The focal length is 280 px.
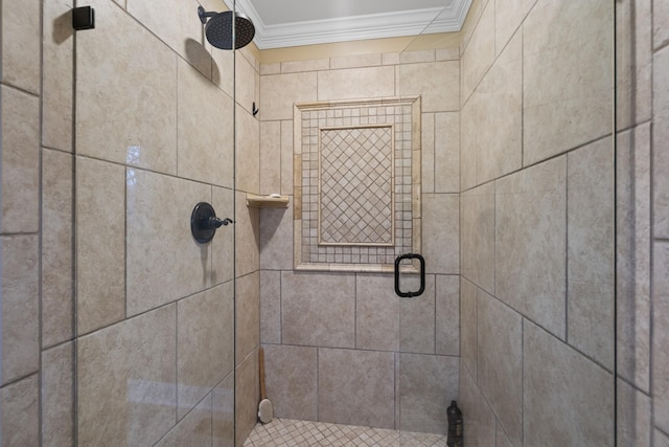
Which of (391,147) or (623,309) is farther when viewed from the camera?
(391,147)

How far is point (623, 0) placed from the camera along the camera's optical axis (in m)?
0.50

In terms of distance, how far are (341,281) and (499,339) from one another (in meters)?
0.83

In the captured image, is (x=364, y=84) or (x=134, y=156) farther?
(x=364, y=84)

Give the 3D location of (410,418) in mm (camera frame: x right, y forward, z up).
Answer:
(382, 1426, -981)

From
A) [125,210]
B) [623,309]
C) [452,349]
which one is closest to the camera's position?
[623,309]

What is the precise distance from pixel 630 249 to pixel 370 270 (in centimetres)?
112

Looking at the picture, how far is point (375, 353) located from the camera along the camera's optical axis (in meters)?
1.54

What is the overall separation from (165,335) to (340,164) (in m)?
1.12

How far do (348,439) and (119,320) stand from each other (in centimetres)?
131

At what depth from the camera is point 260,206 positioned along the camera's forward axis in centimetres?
165

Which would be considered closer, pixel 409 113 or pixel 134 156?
pixel 134 156

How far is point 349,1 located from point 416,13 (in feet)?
1.20

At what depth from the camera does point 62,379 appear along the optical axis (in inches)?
22.5

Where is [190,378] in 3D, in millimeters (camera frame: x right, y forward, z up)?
(-447, 878, -481)

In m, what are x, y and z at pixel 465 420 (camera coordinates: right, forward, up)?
(0.59, 1.27, -0.88)

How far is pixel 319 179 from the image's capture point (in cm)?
159

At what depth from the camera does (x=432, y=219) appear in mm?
1432

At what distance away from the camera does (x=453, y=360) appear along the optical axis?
1350 mm

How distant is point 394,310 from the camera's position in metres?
1.53

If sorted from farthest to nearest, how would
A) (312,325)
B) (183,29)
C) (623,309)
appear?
1. (312,325)
2. (183,29)
3. (623,309)

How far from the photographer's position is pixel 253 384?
5.11ft

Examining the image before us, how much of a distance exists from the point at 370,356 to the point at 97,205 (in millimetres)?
1396
